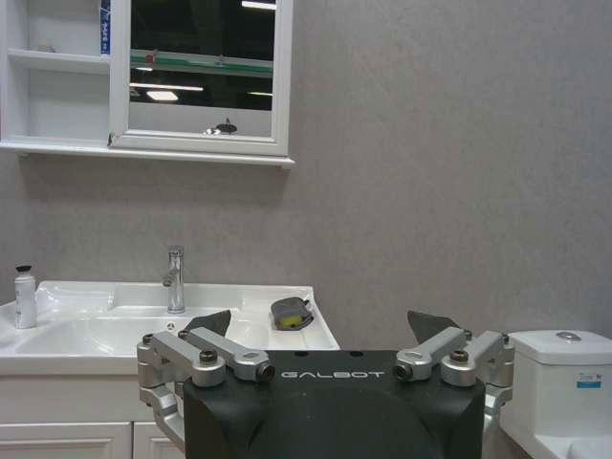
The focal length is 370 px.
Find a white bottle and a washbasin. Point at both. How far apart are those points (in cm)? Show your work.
White bottle: pixel (24, 296), depth ≈ 86.6 cm
Washbasin: pixel (115, 330), depth ≈ 99.4 cm
Gap in the image plane ≈ 18.7 cm
Depth gap = 99.4 - 86.6 = 12.8 cm
Total distance = √(gap in the image plane² + depth gap²) = √(18.7² + 12.8²) = 22.7 cm
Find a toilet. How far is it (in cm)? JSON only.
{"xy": [556, 386], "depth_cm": 111.5}
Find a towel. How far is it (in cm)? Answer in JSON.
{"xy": [292, 312], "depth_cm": 97.6}
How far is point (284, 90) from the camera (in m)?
1.022
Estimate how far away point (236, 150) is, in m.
1.017
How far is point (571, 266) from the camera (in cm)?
129.0
